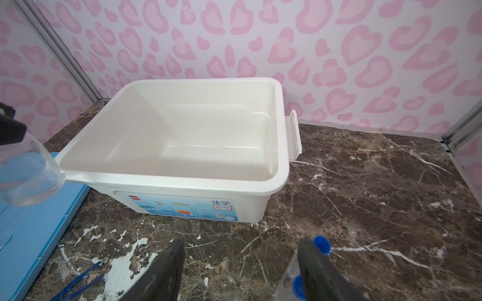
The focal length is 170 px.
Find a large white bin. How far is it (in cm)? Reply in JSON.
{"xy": [183, 147], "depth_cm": 46.3}
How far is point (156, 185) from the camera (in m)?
0.199
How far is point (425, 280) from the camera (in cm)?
26.0
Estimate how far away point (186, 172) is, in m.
0.413
